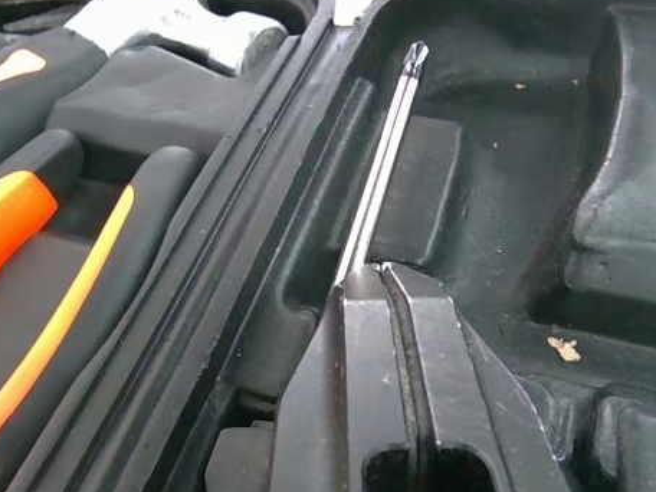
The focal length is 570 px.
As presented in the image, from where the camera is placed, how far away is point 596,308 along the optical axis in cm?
10.8

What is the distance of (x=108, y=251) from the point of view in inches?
4.40

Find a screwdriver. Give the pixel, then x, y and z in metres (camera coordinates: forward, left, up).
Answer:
(384,151), at (0.131, -0.013, 0.021)

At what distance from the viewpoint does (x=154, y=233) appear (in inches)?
4.50

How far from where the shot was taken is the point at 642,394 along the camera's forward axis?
9.2 cm

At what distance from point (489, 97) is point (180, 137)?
0.083m

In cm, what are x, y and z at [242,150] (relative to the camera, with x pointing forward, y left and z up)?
(12.4, 1.8, 2.1)

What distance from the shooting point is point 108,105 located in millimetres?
144

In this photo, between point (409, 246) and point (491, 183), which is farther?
point (491, 183)

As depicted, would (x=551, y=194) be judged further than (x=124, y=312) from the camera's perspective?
Yes

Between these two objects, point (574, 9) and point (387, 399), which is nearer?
point (387, 399)

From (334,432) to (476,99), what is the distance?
120 millimetres

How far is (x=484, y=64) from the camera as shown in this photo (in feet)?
0.515

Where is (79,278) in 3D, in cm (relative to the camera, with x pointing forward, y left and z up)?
(10.9, 4.7, -0.6)

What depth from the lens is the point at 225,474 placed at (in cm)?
8.8

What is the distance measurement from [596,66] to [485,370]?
111mm

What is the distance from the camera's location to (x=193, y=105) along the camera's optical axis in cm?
14.1
